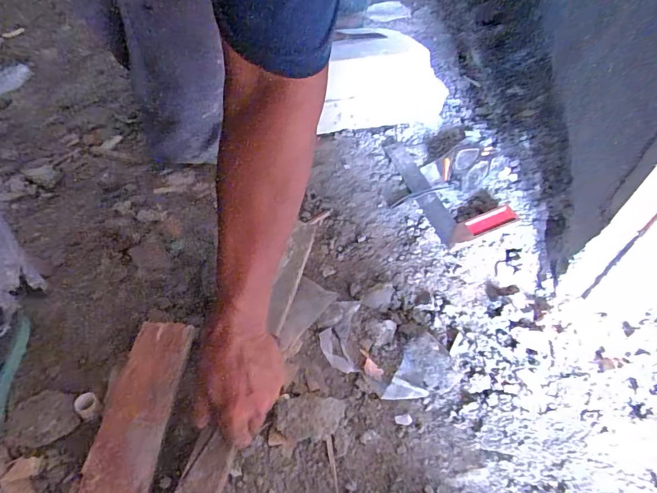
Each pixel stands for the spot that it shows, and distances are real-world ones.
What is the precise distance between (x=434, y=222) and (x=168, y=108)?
0.580 meters

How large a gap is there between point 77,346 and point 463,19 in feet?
4.590

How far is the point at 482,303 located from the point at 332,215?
0.302m

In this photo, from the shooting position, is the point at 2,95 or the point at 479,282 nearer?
the point at 479,282

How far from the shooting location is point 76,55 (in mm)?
1074

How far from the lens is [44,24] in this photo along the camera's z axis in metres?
1.144

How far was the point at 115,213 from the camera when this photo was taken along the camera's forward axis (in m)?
0.756

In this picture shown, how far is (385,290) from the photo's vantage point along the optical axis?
658 millimetres

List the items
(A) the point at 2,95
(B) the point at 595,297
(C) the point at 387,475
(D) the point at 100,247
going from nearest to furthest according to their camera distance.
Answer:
(C) the point at 387,475 < (B) the point at 595,297 < (D) the point at 100,247 < (A) the point at 2,95

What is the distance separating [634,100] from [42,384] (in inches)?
35.95

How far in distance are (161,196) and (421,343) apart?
0.551 m

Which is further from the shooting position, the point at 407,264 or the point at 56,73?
the point at 56,73

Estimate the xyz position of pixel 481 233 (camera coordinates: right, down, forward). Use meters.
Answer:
(0.245, -0.021, 0.697)

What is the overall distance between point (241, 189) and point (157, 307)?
1.098ft

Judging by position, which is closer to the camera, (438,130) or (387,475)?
(387,475)

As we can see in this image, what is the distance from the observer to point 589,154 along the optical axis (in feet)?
2.262

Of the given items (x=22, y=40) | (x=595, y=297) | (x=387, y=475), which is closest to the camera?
(x=387, y=475)

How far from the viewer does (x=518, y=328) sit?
0.606m

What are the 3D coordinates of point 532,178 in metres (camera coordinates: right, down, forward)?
(0.382, -0.127, 0.815)

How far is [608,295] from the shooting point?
60.3 centimetres

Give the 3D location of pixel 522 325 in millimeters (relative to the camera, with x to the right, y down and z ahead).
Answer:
(271, 110, 609)

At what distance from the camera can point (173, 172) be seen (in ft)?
2.734

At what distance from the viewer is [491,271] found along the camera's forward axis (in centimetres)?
67.7
